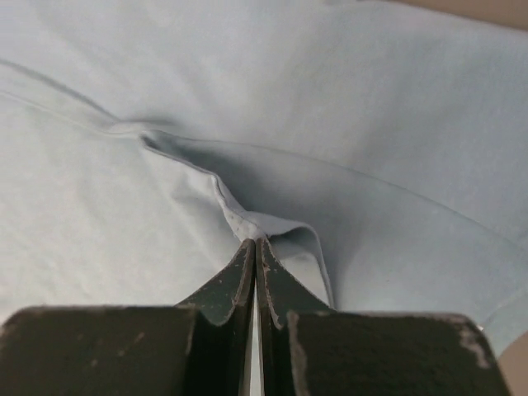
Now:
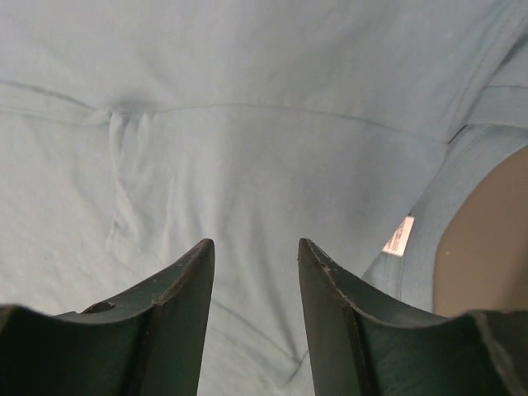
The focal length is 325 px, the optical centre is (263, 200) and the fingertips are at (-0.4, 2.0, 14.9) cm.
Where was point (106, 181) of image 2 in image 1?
[120, 201]
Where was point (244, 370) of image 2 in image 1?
out of view
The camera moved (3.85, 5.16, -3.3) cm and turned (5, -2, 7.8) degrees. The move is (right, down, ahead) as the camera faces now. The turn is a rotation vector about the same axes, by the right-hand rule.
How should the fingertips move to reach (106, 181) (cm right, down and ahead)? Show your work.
Match in image 1: (120, 201)
Lens distortion: small
Corrected for the turn = (120, 201) rotated by (-5, 2, -7.8) degrees = (136, 248)
Shift in y = 248 - 181 = 67 px
Pixels from centre = 248 - 200 = 48 px
Depth = (focal length × move down - pixels from centre × move ahead) / shift = (325 × 5.16 - 48 × (-3.3)) / 67 = (1677 - (-158.4)) / 67 = 1835.4 / 67 = 27.4 cm
Right of the camera ≈ -13.5 cm
Down from the camera ≈ -1.6 cm
Offset = (right, down, depth) - fingertips = (-13.5, -1.6, 27.4) - (-0.4, 2.0, 14.9) = (-13.1, -3.6, 12.5) cm
Between the fingers? no
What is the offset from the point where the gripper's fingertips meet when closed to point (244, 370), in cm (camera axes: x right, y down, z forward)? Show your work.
Match in image 1: out of view, so can't triangulate
Depth ≈ 25.8 cm
Right of the camera ≈ -1.6 cm
Down from the camera ≈ 13.7 cm
Offset = (right, down, depth) - fingertips = (-1.6, 13.7, 25.8) - (-0.4, 2.0, 14.9) = (-1.2, 11.7, 10.9) cm
Between the fingers? no
